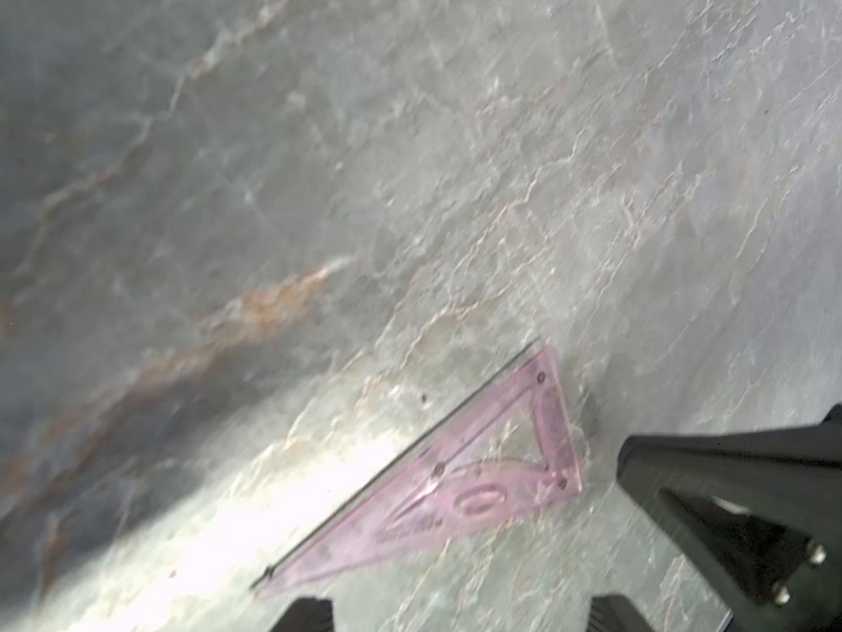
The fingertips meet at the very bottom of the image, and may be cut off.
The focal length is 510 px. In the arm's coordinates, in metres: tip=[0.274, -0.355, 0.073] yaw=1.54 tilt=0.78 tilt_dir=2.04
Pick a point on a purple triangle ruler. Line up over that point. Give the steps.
Purple triangle ruler: pixel (488, 468)
Where the gripper would land: (318, 519)
Gap right in the image ≈ 0.062 m
Gap up in the image ≈ -0.002 m
Image right, in the arm's axes = (cos(yaw), sin(yaw)) = (cos(1.54), sin(1.54)) = (0.031, 1.000)
Image up, in the arm's axes = (-sin(yaw), cos(yaw)) = (-1.000, 0.031)
Move = gap right · image right + gap up · image up = 0.062 · (0.031, 1.000) + (-0.002) · (-1.000, 0.031) = (0.004, 0.062) m
Goal = tip + move = (0.274, -0.355) + (0.004, 0.062) = (0.278, -0.293) m
Length of the move = √(0.004² + 0.062²) = 0.062 m
Lined up to begin with (within 0.02 m)? 0.062 ≥ 0.02, so no
